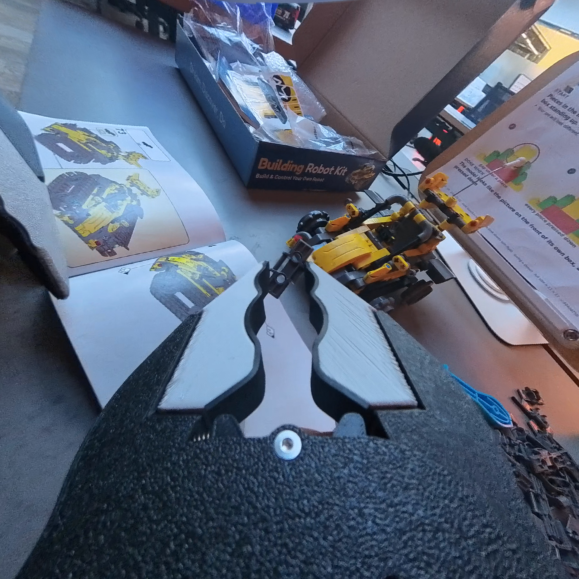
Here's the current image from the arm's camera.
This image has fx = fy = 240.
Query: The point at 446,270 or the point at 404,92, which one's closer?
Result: the point at 446,270
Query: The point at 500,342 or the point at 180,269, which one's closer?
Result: the point at 180,269
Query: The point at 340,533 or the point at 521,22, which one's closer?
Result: the point at 340,533
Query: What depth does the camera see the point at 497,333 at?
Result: 32.5 centimeters
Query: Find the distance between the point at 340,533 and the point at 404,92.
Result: 50.3 centimeters
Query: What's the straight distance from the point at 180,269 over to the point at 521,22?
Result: 46.8 centimeters
